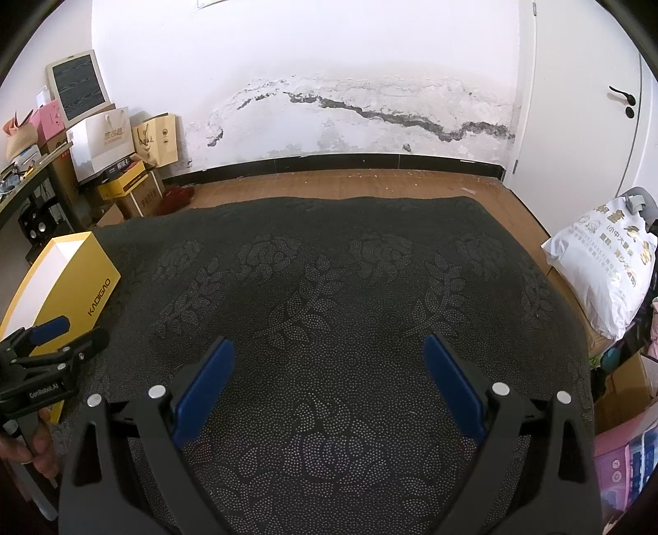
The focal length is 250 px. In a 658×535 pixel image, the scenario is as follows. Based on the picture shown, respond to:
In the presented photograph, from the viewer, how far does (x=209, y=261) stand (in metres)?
0.347

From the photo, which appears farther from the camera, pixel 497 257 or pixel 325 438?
pixel 497 257

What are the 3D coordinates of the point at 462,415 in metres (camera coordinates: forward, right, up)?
(0.070, 0.047, -0.052)

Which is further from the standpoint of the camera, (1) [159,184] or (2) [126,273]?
(1) [159,184]

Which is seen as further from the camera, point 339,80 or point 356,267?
point 339,80

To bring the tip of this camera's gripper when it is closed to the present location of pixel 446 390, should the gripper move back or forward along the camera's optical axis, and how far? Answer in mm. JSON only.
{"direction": "back", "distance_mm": 42}

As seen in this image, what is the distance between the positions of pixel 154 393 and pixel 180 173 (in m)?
1.917

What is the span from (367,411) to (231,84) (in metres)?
1.634

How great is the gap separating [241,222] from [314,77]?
121.7 cm

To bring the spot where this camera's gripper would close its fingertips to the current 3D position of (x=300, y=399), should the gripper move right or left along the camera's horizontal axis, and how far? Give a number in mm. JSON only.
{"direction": "left", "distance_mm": 30}

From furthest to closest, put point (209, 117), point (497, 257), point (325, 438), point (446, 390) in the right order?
point (209, 117) > point (497, 257) > point (325, 438) > point (446, 390)

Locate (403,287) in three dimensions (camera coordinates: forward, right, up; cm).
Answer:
(29.9, 8.8, -2.2)

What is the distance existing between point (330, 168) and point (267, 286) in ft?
4.545

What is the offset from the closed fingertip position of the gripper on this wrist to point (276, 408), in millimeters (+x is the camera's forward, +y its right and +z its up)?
(77, -53, -94)

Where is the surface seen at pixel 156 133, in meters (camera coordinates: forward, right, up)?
(1.092, -1.084, 0.840)

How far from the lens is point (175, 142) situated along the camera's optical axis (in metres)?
1.239

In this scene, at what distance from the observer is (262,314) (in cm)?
28.2

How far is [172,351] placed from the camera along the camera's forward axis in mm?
246

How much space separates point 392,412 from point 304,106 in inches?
59.61

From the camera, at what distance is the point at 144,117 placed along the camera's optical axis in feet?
3.668

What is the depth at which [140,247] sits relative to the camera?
390 millimetres

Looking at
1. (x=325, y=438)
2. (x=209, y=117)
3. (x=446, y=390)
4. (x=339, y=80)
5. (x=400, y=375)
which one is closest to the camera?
(x=446, y=390)

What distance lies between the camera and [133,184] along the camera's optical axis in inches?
40.68

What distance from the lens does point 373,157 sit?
1461 millimetres

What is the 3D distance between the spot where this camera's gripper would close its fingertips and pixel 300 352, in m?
0.133

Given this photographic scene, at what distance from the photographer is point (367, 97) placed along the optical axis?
1.196 metres

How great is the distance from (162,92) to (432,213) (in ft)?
5.756
